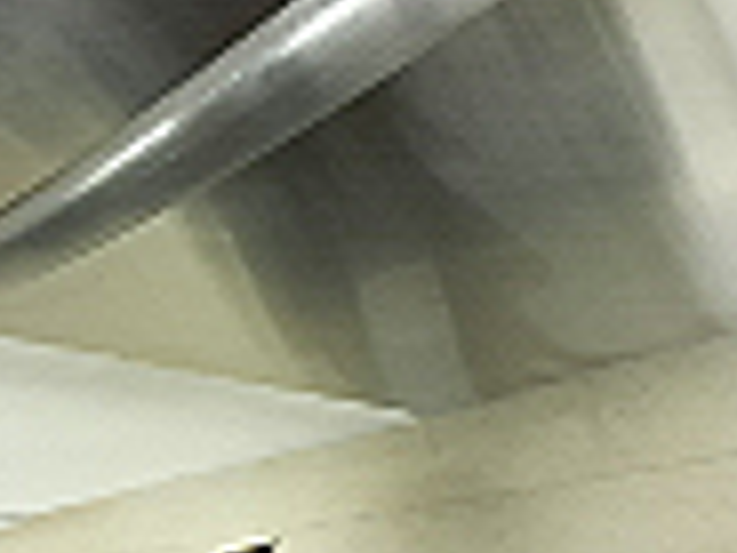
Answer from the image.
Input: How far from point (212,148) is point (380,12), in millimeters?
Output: Looks like 65 millimeters.
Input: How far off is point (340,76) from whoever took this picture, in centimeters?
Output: The camera is 18.3 centimeters from point (340,76).
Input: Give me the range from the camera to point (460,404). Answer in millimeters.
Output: Point (460,404) sits about 850 millimeters away.
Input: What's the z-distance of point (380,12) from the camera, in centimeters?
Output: I'd estimate 16.8 centimeters.
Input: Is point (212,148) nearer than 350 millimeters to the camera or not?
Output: yes
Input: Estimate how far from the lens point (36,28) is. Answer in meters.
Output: Approximately 0.248 meters.
